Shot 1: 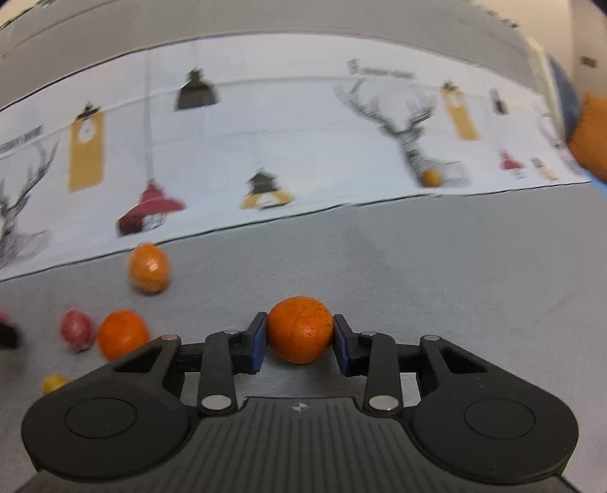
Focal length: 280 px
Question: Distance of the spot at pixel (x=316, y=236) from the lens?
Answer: ~25.7 cm

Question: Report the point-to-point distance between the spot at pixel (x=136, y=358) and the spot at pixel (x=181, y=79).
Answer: ~37.9 cm

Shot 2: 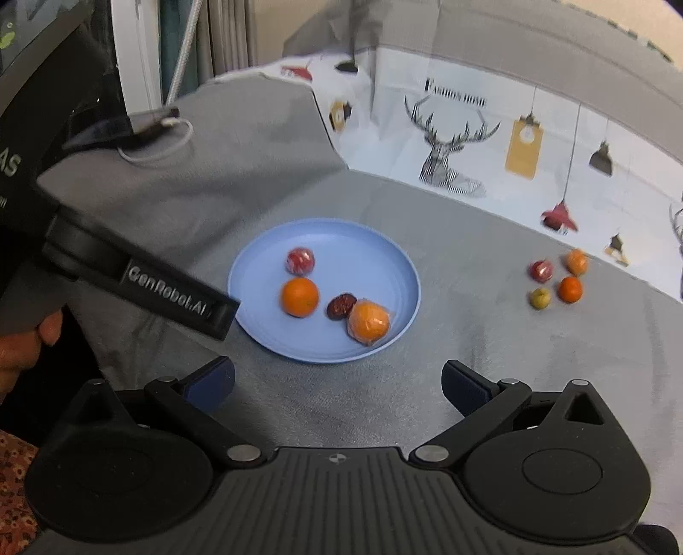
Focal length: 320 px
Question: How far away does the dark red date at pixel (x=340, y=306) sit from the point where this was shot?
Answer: ~31.3 cm

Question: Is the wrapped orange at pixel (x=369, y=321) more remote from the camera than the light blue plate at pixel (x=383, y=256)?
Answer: no

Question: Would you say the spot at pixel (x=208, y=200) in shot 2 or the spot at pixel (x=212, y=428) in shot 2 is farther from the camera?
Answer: the spot at pixel (x=208, y=200) in shot 2

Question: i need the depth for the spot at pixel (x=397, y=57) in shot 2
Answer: ~51.6 cm

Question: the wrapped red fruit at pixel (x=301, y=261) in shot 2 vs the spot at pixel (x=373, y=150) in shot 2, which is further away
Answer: the spot at pixel (x=373, y=150) in shot 2

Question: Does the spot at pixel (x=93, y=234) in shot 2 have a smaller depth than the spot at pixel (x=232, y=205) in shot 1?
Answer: yes

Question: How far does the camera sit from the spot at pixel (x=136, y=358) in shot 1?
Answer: ~7.3 cm

